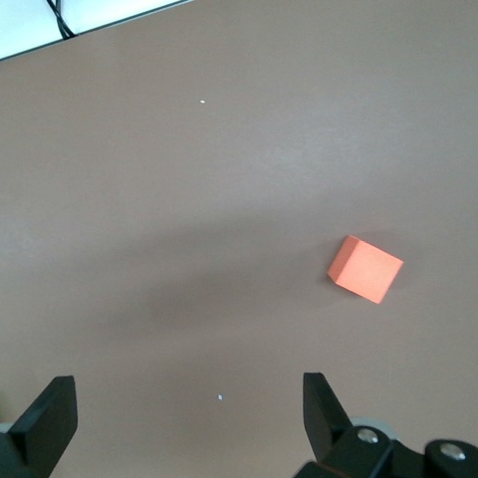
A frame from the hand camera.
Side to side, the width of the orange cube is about 0.075 meters.
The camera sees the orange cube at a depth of 0.480 meters.
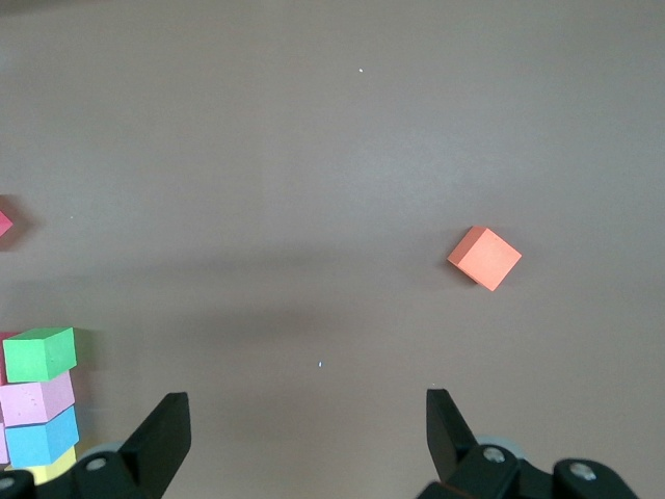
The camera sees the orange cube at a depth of 0.527 meters.
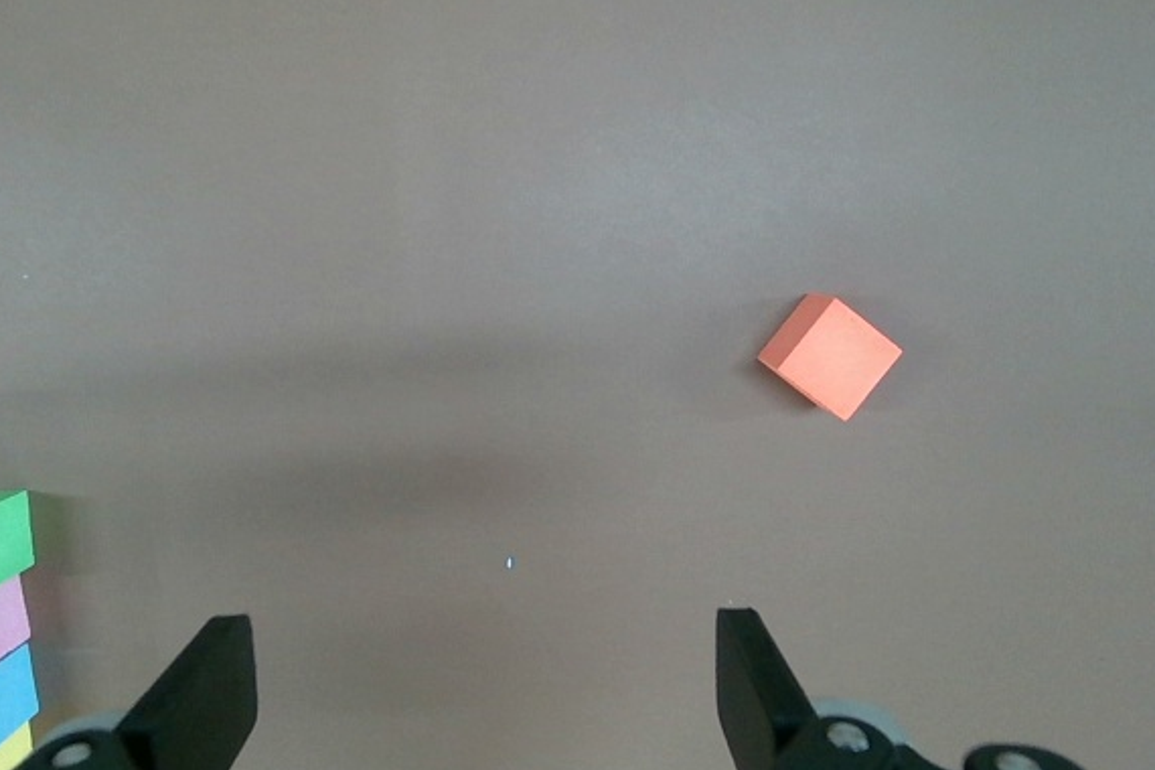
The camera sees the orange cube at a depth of 0.527 meters.
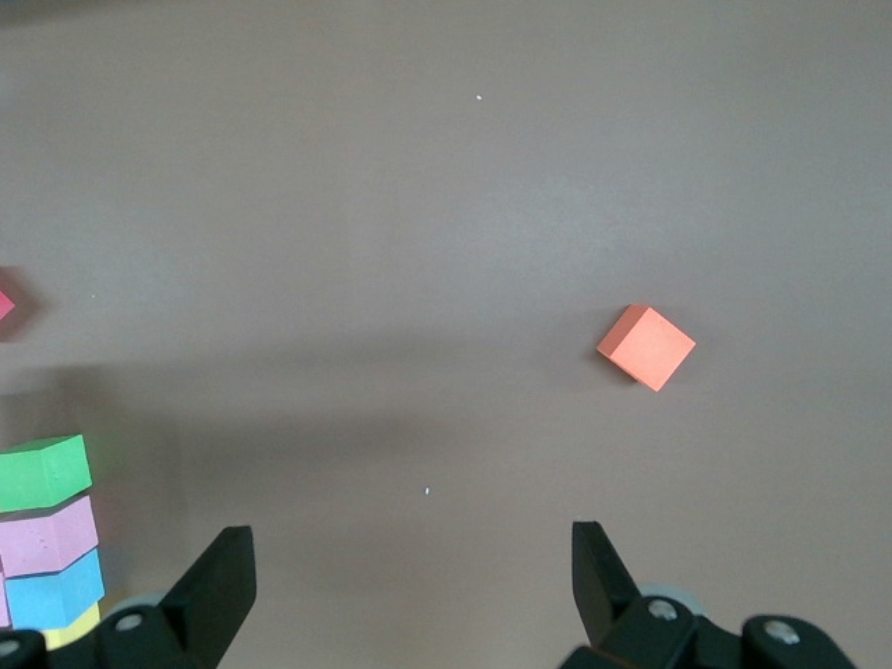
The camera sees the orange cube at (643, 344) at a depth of 0.528 meters.
